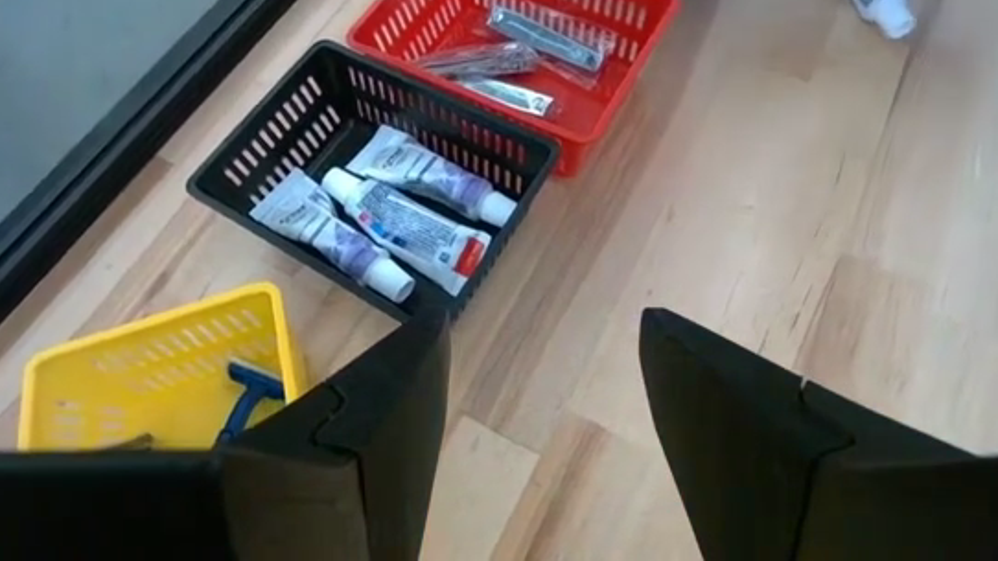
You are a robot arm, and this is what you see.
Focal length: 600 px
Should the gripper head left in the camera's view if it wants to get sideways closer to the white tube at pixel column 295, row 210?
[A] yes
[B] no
A

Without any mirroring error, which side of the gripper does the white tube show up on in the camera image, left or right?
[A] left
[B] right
A

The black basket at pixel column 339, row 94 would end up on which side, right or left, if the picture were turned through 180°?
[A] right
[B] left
A

